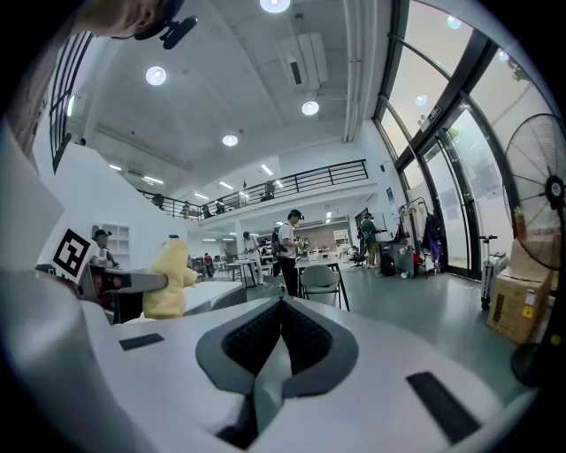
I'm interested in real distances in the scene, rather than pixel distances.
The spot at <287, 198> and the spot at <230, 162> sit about 4.06 metres from each other.
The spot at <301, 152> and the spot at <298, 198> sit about 2.43 metres from each other.
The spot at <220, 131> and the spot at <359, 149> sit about 6.06 metres from each other.
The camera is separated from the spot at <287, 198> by 5.15 metres.
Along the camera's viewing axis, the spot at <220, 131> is 4.76 metres out.
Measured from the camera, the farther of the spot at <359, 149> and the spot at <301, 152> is the spot at <301, 152>.
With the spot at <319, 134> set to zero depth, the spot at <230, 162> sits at 1.36 metres.
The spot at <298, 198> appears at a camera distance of 5.07 metres.
